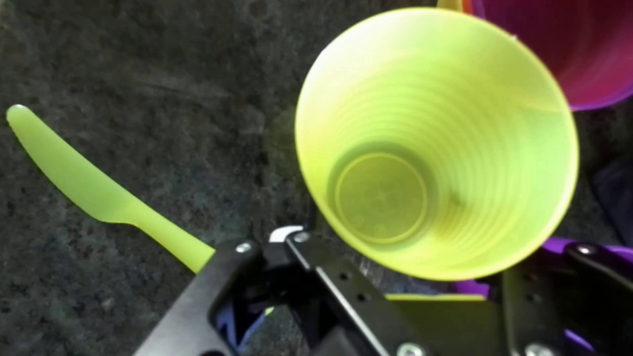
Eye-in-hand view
- camera-to-point at column 171, row 20 distance: 19.6 cm
- distance from camera to the point at column 95, row 81: 19.1 cm
- greater camera distance (the point at column 171, row 293, the point at column 528, row 334): the point at column 171, row 293
- more distant of the point at column 90, row 79 / the point at column 336, row 305: the point at column 90, row 79
- lens-to-point at column 184, row 244 distance: 20.3 cm
- measured distance the point at column 95, row 81 to the point at column 184, row 244: 9.8 cm
- d(the point at column 171, row 20, the point at column 336, row 305): 18.1 cm
